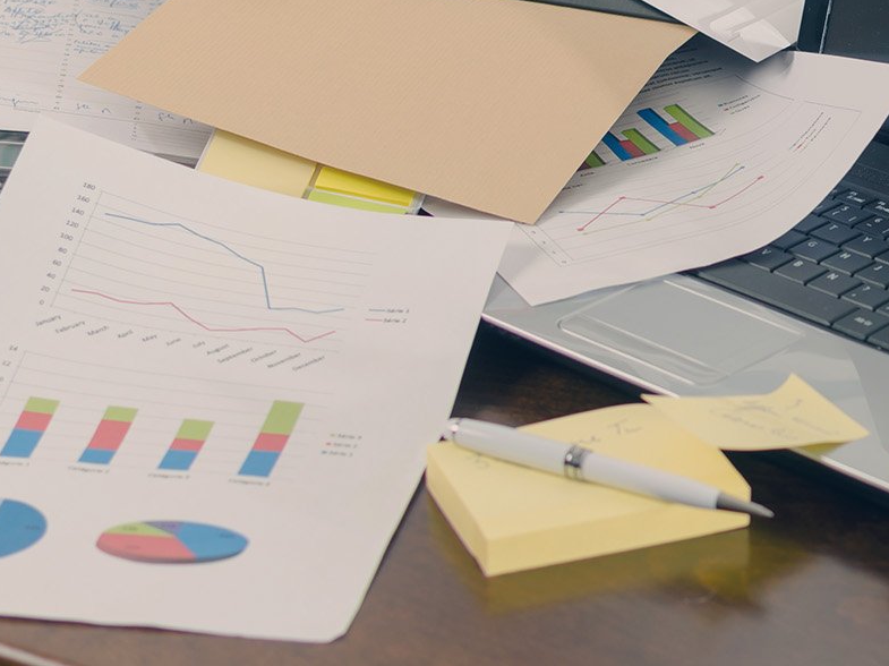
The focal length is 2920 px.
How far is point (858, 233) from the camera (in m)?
1.292
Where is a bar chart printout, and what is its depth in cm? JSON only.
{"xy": [163, 403], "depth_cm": 115.6}
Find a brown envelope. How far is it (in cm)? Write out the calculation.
Position in the image: (395, 79)
Edges: (95, 61), (626, 105)
Size in pixels = √((626 - 95)² + (105 - 61)²) = 533 px
True size ≈ 24.6 cm
Distance = focal length × true size / size in pixels = 2920 × 24.6 / 533 = 134.8 cm
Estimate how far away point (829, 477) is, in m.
1.131
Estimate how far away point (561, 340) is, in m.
1.209
